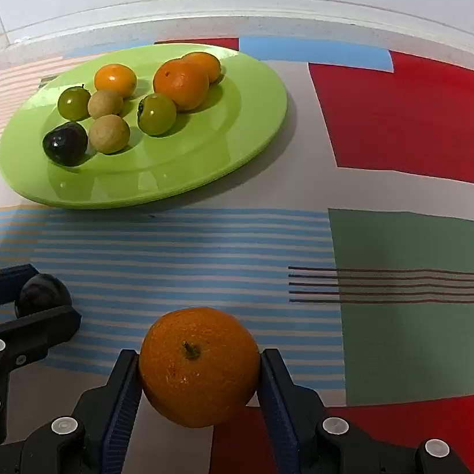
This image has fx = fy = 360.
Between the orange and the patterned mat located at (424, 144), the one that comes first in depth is the orange.
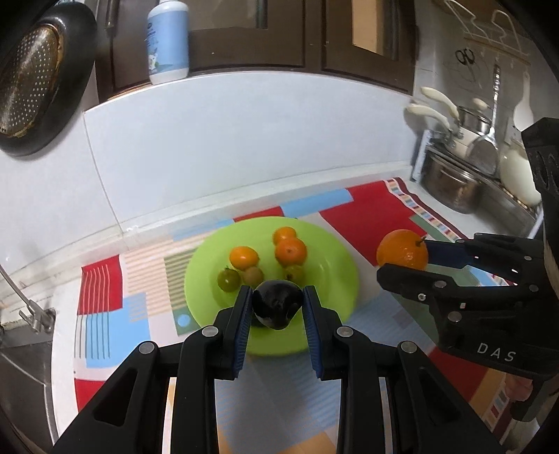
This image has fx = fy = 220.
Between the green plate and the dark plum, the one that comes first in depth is the dark plum.
